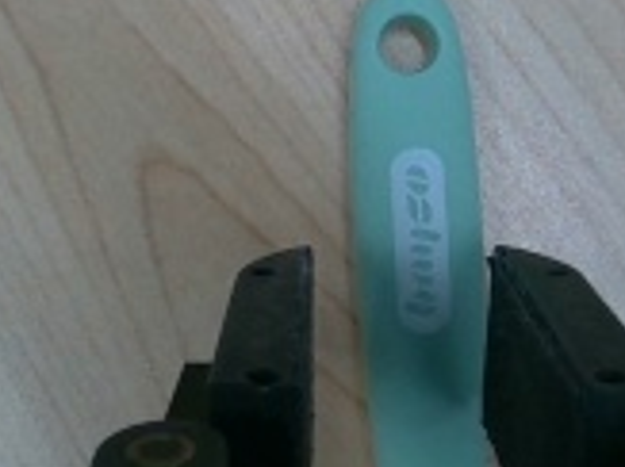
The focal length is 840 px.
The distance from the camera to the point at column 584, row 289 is 8.6 centimetres.
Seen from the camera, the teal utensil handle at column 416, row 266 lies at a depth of 11.1 centimetres.
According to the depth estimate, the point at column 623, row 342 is 7.6 centimetres from the camera.
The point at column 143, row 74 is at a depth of 11.9 centimetres.
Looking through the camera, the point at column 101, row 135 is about 11.9 centimetres away.
